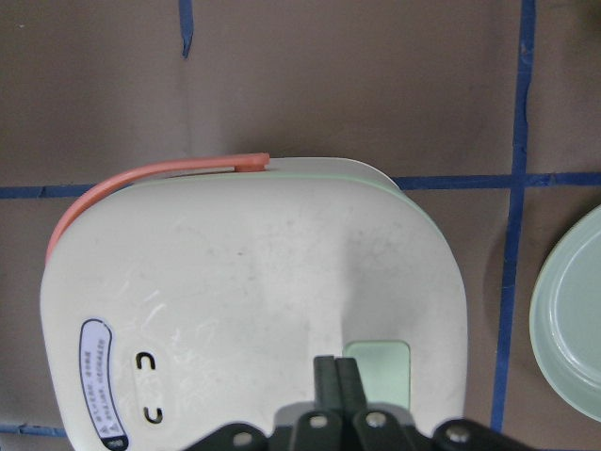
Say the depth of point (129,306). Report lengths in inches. 6.8 inches.
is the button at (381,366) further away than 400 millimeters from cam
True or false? False.
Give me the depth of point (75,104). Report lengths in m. 0.347 meters.
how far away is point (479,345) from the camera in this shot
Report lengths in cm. 35.6 centimeters.
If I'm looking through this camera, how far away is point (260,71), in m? 0.326 meters.
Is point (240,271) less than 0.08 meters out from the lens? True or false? False.
